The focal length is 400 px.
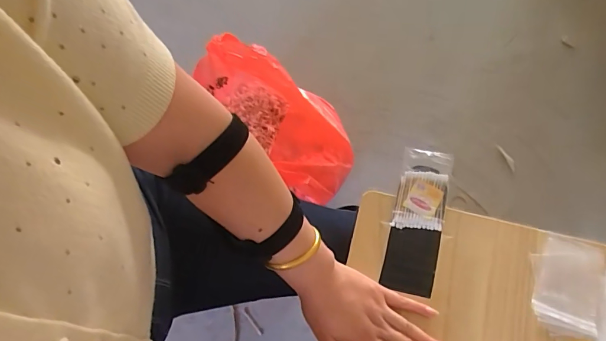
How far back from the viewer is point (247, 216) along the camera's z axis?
35.7cm

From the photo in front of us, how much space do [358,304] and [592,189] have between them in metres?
0.866

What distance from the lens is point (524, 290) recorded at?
463 mm

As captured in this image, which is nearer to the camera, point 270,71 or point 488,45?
point 270,71

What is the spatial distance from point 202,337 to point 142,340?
66.3 cm

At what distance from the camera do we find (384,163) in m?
1.101

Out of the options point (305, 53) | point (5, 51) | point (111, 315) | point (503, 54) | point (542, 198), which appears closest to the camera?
point (5, 51)

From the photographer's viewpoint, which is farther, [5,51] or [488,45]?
[488,45]

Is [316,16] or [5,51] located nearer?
[5,51]

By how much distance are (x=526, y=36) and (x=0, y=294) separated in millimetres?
1302

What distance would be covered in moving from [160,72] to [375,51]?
1.014 m

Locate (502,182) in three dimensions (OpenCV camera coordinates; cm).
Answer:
(51.0, 2.9, 102.0)

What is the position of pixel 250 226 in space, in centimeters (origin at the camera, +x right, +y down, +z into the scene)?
(-4.7, 5.1, 36.4)

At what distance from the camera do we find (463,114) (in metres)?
1.099

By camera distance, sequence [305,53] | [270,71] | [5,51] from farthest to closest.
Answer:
[305,53] > [270,71] > [5,51]

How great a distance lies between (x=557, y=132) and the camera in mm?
1049

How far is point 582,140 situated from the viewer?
1.033 metres

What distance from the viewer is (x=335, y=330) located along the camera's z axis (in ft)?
1.408

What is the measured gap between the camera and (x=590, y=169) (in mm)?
1007

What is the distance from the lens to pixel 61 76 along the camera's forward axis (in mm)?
201

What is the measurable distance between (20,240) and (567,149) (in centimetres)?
117.9

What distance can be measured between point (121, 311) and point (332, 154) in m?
0.737

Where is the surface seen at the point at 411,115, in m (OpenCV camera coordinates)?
(0.308, -0.154, 1.137)
